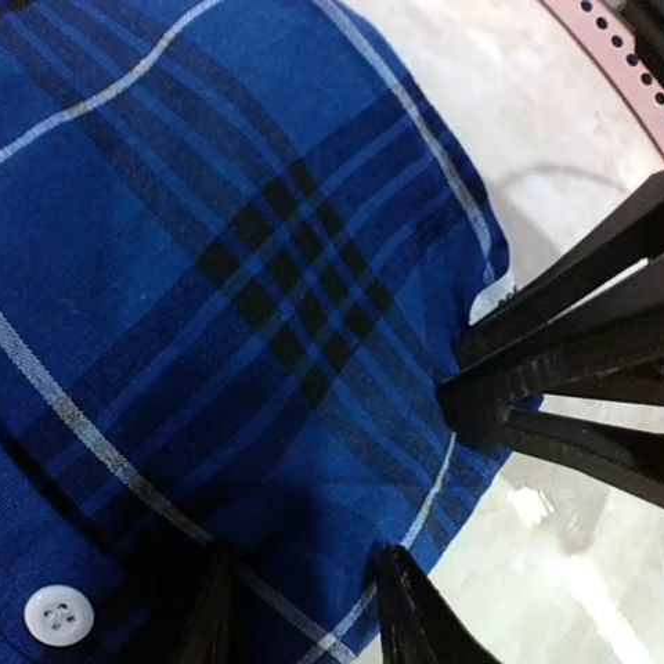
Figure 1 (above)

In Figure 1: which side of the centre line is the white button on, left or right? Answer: left
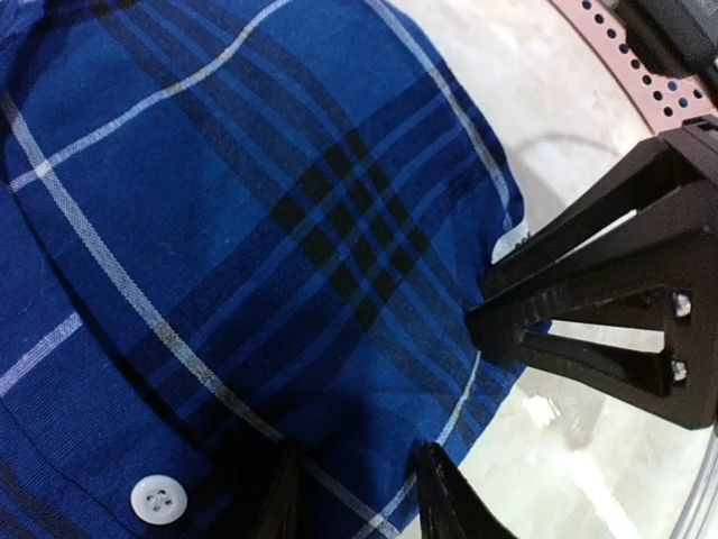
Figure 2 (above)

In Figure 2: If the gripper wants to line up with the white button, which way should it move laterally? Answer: left
